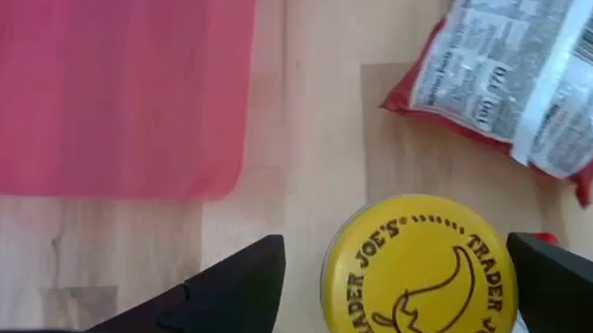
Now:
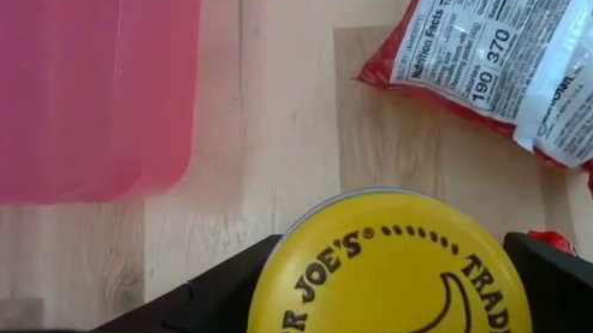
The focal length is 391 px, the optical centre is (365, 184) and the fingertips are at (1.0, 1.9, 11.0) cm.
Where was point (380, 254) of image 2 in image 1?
[411, 234]
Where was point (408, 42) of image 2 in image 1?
[423, 77]
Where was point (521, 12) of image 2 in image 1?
[515, 53]
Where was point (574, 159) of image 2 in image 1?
[562, 172]
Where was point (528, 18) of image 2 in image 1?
[521, 58]
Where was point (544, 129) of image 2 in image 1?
[536, 147]
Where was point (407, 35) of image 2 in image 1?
[422, 71]
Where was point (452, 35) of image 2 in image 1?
[460, 71]
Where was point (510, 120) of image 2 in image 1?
[508, 140]
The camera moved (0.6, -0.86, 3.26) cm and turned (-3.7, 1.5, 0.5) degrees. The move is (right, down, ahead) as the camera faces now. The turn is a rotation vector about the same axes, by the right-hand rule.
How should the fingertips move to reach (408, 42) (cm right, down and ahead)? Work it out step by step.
Same point in image 1: (423, 77)
Lens distortion: small
With the camera's turn undone = (423, 77) rotated by (3.7, -1.5, -0.5) degrees = (413, 49)
Parallax in y = 49 - 42 = 7 px, too small to triangulate
Depth ≈ 15.1 cm
Right of the camera = (x - centre x) · depth / focal length = (408 - 365) · 15.1 / 391 = 1.7 cm
Down from the camera = (y - centre y) · depth / focal length = (42 - 184) · 15.1 / 391 = -5.5 cm
Offset = (right, down, depth) - fingertips = (1.7, -5.5, 15.1) - (1.0, 1.9, 11.0) = (0.7, -7.4, 4.1) cm
Between the fingers? no
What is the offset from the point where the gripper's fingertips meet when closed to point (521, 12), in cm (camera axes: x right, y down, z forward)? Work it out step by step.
Same point in image 1: (515, 53)
Lens distortion: small
With the camera's turn undone = (515, 53) rotated by (3.7, -1.5, -0.5) degrees = (506, 24)
Parallax in x = 506 - 521 = -15 px
Pixels from centre = 506 - 365 = 141 px
Depth = (focal length · move right - pixels from centre · move ahead) / parallax = (391 · 0.6 - 141 · 3.26) / (-15) = (234.6 - 459.66) / (-15) = -225.06 / (-15) = 15.0 cm
Right of the camera = (x - centre x) · depth / focal length = (521 - 365) · 15.0 / 391 = 6.0 cm
Down from the camera = (y - centre y) · depth / focal length = (12 - 184) · 15.0 / 391 = -6.6 cm
Offset = (right, down, depth) - fingertips = (6.0, -6.6, 15.0) - (1.0, 1.9, 11.0) = (5.0, -8.5, 4.0) cm
Between the fingers? no
